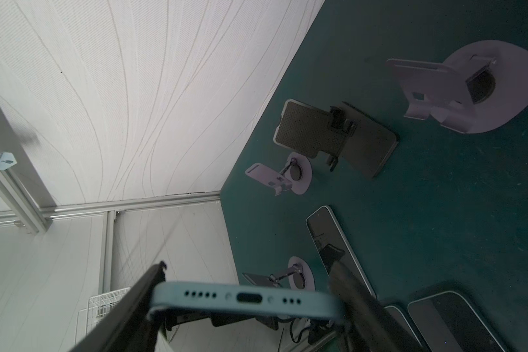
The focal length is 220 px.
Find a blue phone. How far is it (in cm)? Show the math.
Pixel: (205, 297)
Endpoints: (151, 297), (344, 304)
Apparent span = √((344 − 151)² + (304 − 297)²) = 193 px
True span ≈ 6.4 cm
Distance from the camera = focal length × true span / apparent span = 220 × 6.4 / 193 = 7.3 cm
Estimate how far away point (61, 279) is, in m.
0.61
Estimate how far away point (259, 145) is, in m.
0.62
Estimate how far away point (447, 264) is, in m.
0.24
